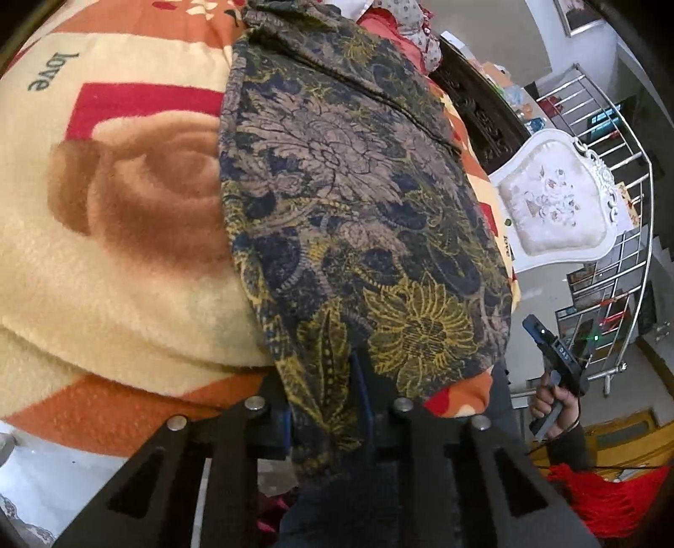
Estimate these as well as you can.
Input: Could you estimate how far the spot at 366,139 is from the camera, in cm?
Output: 21.2 centimeters.
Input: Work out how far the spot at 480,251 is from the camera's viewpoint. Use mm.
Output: 258 millimeters.
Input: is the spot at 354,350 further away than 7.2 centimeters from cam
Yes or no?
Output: Yes.
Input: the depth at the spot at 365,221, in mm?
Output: 162 millimeters.
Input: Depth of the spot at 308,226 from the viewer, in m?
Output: 0.136 meters.
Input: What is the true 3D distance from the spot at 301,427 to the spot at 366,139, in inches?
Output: 9.2 inches.
